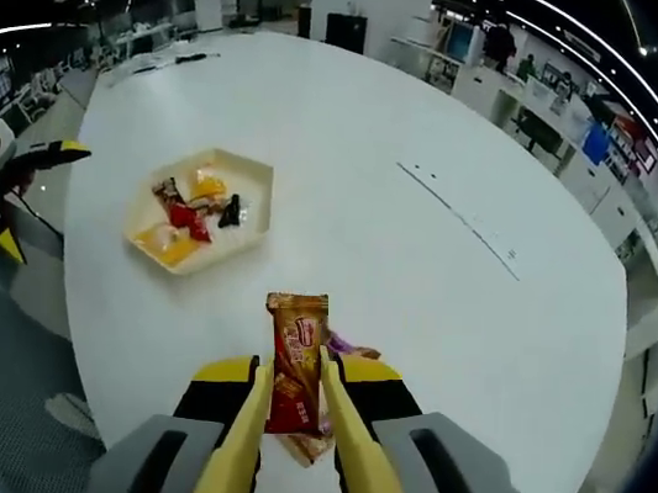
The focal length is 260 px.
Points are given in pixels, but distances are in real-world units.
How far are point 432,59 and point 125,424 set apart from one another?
3.321 meters

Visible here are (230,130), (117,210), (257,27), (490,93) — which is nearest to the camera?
(117,210)

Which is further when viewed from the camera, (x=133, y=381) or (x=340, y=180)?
(x=340, y=180)

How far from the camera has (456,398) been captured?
9.03 inches

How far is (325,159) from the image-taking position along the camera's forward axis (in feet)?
1.405

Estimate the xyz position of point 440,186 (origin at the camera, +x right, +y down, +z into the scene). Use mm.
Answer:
(203, -106, 434)

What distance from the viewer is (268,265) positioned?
296 mm

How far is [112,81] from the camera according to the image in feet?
2.257

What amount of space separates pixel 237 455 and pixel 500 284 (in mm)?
398

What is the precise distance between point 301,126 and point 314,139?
5.8 centimetres

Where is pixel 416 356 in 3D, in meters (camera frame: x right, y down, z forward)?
(0.098, 0.119, 0.256)

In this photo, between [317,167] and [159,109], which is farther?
[159,109]

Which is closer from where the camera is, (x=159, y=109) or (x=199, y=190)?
(x=199, y=190)

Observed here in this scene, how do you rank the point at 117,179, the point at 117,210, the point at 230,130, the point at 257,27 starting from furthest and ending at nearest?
the point at 257,27
the point at 230,130
the point at 117,179
the point at 117,210

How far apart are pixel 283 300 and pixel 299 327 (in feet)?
0.063

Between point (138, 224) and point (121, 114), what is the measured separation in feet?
1.737

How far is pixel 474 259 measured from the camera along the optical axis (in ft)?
1.140

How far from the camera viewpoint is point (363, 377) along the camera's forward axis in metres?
0.086

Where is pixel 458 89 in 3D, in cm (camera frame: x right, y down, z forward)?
(114.8, -131.4, 173.1)

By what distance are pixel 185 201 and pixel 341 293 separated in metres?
0.240

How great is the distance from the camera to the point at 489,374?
0.815 ft

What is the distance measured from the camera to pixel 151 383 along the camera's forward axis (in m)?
0.192

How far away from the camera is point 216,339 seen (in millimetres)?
236
